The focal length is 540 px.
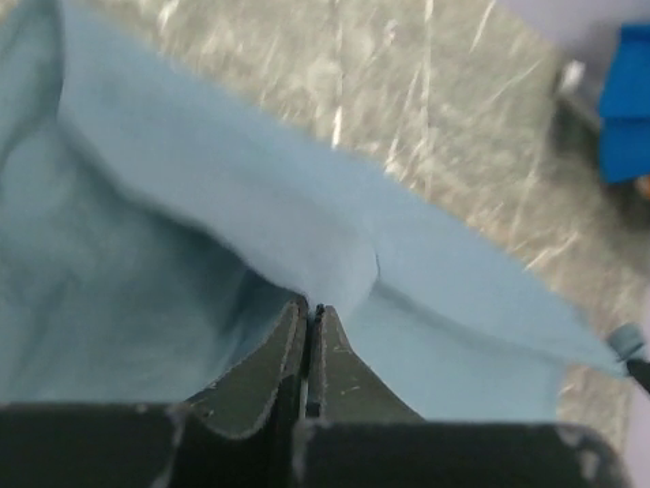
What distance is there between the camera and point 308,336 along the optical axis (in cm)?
12.0

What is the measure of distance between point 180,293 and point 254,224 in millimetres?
62

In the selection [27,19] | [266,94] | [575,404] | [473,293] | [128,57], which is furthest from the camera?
[575,404]

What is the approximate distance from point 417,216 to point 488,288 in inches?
4.28

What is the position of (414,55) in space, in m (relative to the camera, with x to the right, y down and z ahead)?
(0.077, -0.160, 0.453)

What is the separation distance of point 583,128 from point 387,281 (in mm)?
381

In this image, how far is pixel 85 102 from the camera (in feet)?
0.948

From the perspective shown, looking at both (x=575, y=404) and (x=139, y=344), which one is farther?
(x=575, y=404)

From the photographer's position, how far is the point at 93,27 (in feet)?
0.968

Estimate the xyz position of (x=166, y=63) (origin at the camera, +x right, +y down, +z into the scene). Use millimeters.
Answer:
(-95, -108, 321)

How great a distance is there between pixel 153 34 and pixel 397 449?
33.2cm

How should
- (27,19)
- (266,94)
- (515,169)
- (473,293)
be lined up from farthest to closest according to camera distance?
(515,169) → (473,293) → (266,94) → (27,19)

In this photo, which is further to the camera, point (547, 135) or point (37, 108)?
point (547, 135)

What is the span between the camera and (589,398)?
69.8 centimetres

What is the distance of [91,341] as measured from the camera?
29.8 cm

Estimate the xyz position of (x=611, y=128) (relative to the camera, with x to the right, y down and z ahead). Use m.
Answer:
(0.270, -0.108, 0.495)

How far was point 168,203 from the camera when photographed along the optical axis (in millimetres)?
301

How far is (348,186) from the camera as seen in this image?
1.344ft

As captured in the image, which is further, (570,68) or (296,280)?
(570,68)

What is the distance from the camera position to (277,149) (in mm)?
369

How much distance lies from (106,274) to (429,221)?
270 mm

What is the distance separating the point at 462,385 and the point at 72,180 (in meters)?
0.390

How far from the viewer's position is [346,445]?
32 mm
